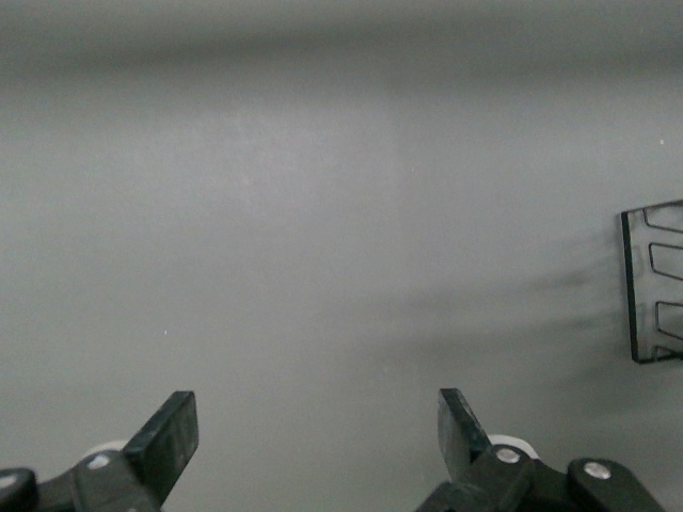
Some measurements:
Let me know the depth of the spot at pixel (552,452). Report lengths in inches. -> The depth is 24.7 in.
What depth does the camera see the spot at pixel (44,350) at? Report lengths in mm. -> Looks like 608 mm.
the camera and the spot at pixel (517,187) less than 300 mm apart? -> No
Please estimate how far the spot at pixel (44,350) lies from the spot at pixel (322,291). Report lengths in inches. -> It's about 16.7 in.
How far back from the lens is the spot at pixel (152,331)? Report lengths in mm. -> Estimated at 605 mm.
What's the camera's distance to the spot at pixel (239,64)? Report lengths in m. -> I'd say 0.557 m.
